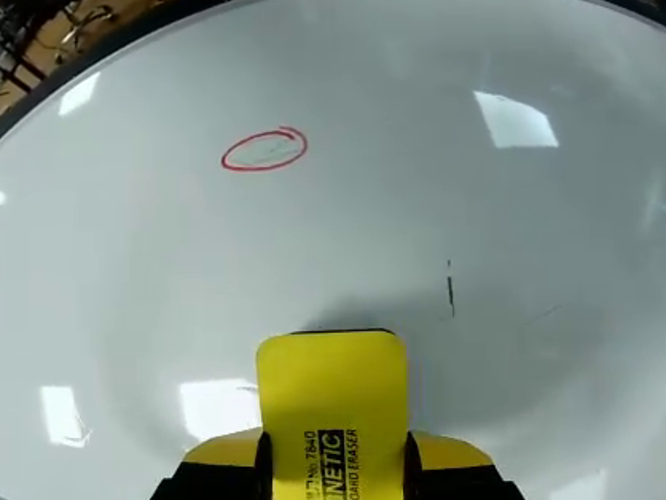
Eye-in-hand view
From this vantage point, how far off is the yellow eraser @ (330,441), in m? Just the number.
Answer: 0.088
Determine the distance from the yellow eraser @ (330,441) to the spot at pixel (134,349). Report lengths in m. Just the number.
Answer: 0.117
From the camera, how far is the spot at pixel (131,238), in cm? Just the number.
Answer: 16.0
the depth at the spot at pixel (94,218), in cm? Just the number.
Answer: 16.7
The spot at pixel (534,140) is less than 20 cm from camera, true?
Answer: yep
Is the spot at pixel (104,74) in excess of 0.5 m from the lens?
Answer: nope
